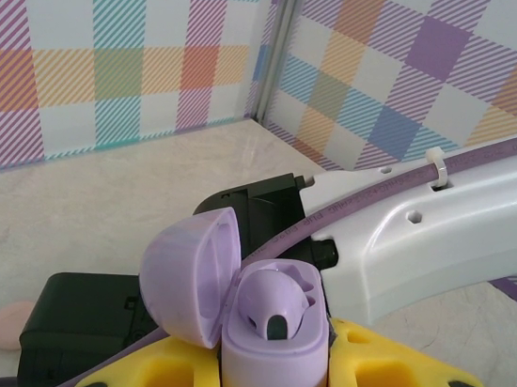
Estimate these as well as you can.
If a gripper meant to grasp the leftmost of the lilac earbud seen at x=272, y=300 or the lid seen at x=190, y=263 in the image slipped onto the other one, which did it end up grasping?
the lilac earbud
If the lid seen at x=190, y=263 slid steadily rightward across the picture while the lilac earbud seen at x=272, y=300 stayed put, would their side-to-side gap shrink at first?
yes
